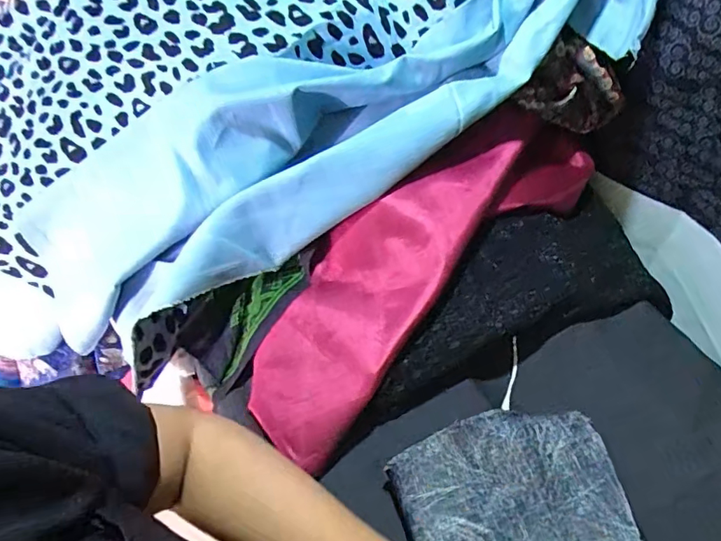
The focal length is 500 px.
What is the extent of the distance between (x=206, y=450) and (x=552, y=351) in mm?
358

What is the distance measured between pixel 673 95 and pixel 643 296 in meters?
0.28

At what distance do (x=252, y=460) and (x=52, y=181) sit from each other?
39.9 cm

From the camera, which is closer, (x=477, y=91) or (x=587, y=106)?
(x=477, y=91)

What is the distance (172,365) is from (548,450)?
0.40m

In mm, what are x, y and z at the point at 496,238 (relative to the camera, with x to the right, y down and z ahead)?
(158, -37, 569)

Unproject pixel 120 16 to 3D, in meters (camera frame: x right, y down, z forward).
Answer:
(-0.254, -0.271, 0.564)

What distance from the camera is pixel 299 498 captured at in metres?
0.36

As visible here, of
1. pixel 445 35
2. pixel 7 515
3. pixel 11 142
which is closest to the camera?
pixel 7 515

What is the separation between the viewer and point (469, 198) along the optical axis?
1.789 feet

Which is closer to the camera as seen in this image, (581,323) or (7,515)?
(7,515)

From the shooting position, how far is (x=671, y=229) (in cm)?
74.9

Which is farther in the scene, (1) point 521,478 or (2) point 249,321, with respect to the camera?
(2) point 249,321

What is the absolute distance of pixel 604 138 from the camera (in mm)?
699

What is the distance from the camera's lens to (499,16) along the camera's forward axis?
523 mm

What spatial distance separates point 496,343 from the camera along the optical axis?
0.51m

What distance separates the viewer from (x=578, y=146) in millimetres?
713

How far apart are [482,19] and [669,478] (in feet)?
1.67

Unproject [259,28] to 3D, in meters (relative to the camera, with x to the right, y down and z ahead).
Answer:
(-0.102, -0.248, 0.526)

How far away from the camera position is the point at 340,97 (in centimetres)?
51.1

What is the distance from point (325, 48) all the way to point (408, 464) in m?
0.43

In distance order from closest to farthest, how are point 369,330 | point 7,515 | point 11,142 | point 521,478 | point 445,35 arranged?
point 7,515
point 521,478
point 369,330
point 445,35
point 11,142

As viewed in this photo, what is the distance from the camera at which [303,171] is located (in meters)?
0.49
